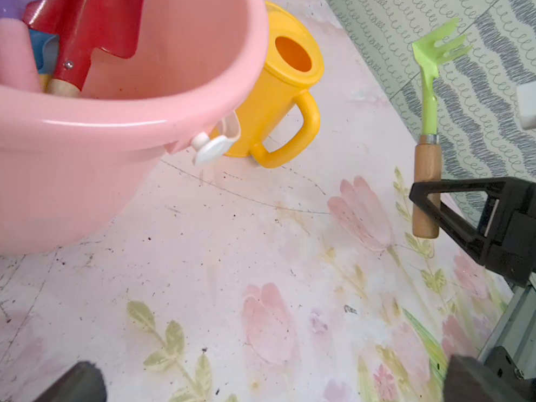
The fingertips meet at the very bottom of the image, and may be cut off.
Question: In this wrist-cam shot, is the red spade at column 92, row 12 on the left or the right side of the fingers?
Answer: left

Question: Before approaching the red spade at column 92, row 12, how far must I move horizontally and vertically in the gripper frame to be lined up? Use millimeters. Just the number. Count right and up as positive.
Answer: -116, 69

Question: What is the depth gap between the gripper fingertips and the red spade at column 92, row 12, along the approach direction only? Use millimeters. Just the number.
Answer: 188

